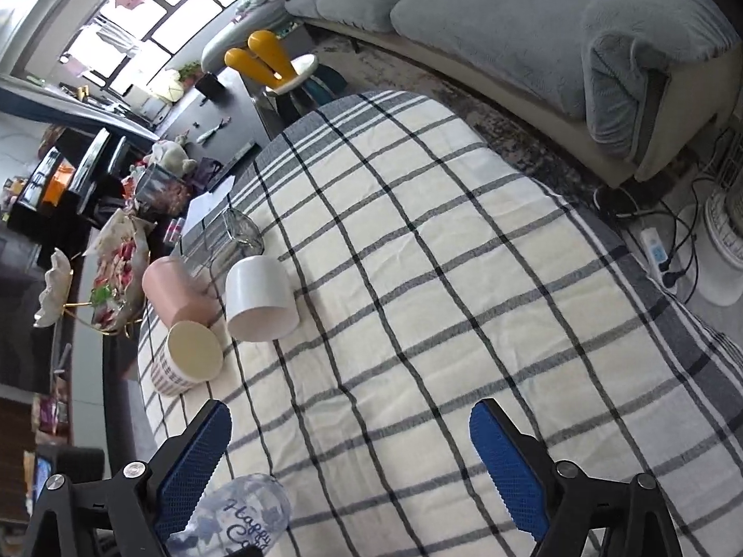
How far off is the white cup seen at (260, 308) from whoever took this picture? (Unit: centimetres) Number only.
26

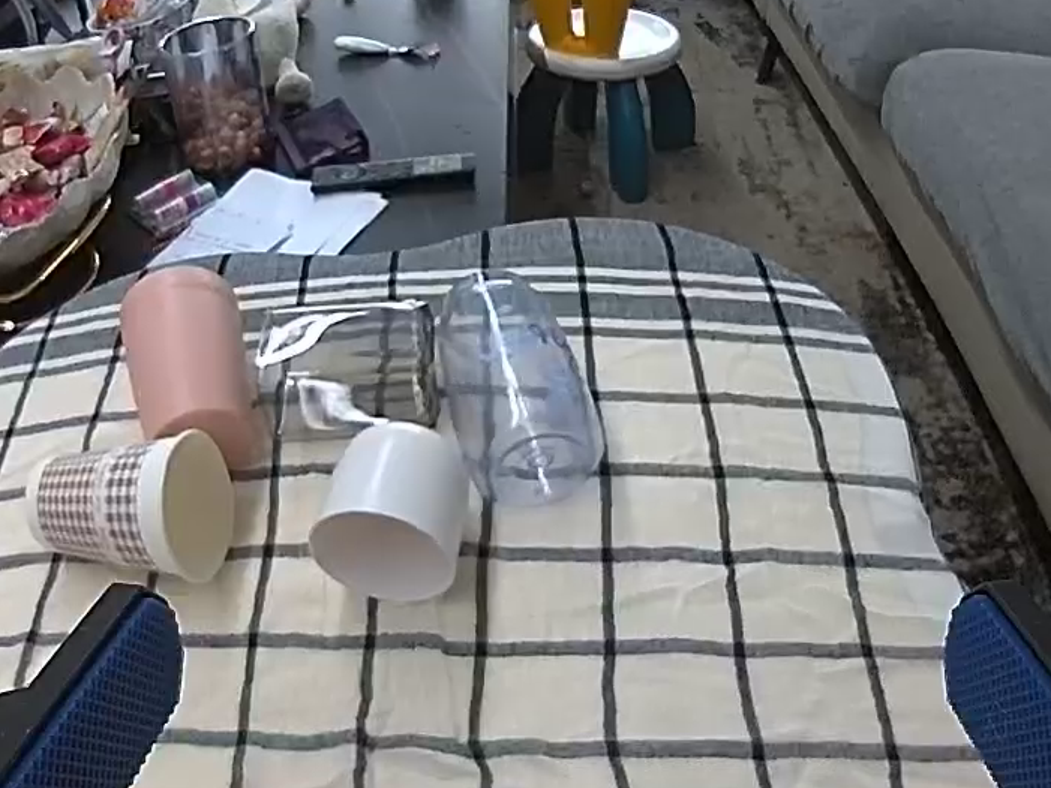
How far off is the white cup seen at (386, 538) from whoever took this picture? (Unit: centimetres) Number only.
39

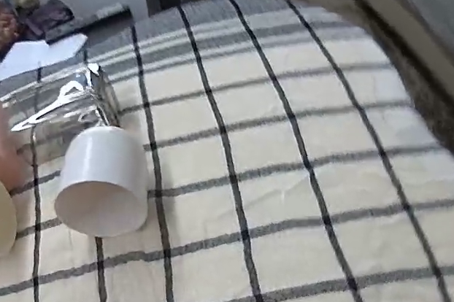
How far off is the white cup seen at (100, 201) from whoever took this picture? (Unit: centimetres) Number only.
31

